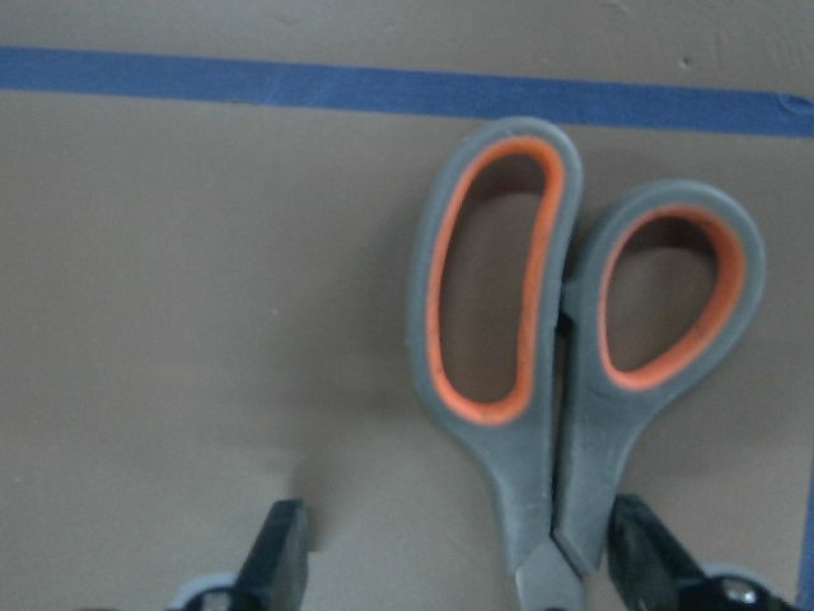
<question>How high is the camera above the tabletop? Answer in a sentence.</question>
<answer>It's 0.144 meters up.</answer>
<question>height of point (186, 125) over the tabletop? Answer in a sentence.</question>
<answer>It's 0.000 meters up.</answer>
